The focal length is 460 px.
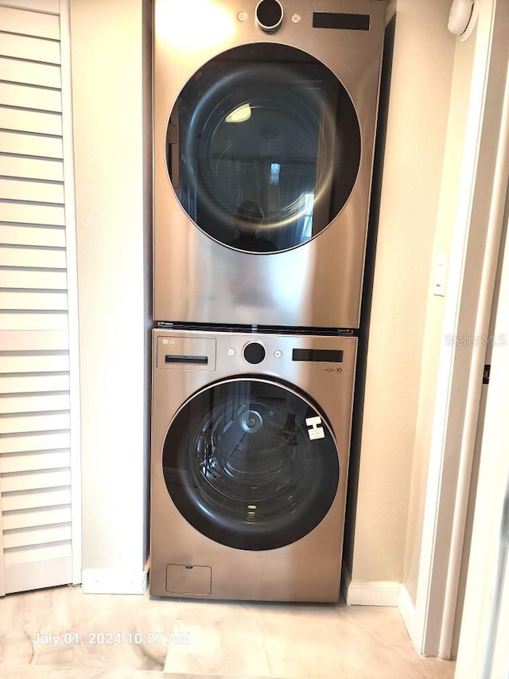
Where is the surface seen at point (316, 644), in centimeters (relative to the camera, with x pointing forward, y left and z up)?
(140, -19, -93)

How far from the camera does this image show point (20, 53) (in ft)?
4.18

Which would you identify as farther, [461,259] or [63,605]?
[63,605]

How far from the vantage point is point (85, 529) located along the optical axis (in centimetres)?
152

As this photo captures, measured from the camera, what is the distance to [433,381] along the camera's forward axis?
1360 mm

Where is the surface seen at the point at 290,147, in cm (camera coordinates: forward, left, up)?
(130, -10, 55)

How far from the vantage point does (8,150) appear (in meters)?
1.31

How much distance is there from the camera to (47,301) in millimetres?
1400

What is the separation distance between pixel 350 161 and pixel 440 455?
0.87m

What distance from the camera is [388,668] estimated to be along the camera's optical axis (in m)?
1.33

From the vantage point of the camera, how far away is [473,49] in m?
1.20

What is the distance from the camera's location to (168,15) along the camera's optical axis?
125 centimetres

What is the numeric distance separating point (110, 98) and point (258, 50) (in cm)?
44

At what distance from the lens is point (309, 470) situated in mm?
1447

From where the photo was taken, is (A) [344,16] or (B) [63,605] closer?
(A) [344,16]

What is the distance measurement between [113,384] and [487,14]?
1409 mm

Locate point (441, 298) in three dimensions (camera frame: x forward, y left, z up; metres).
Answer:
(1.33, -0.54, 0.12)

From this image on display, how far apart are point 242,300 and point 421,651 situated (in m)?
1.18

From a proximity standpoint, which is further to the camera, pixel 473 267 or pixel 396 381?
pixel 396 381

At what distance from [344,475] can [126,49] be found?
55.5 inches

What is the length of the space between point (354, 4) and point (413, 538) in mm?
1599
